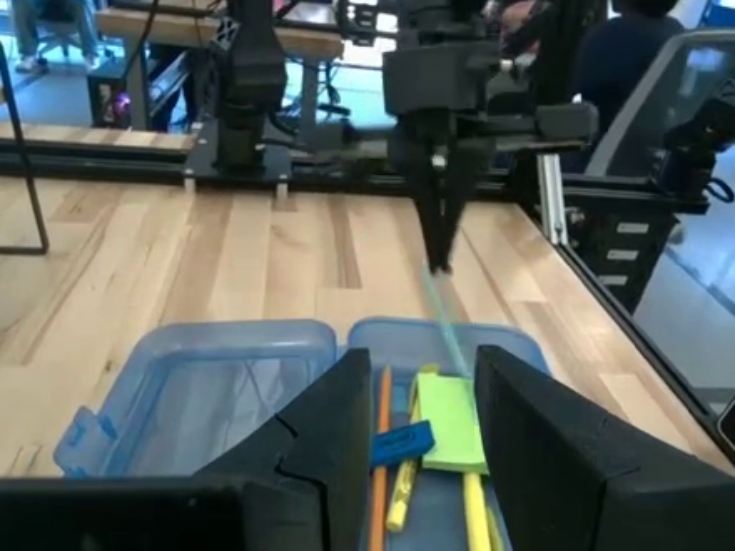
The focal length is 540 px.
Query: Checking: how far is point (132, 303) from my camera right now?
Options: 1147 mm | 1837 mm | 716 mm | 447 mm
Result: 447 mm
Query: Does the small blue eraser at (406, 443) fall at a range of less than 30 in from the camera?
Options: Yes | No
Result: Yes
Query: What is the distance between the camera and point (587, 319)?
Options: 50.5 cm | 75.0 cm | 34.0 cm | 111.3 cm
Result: 50.5 cm
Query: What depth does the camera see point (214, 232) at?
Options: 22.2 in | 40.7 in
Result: 22.2 in
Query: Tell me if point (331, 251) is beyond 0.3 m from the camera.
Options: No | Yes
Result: Yes
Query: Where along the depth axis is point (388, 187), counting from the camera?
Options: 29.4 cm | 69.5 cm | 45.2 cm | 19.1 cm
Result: 69.5 cm
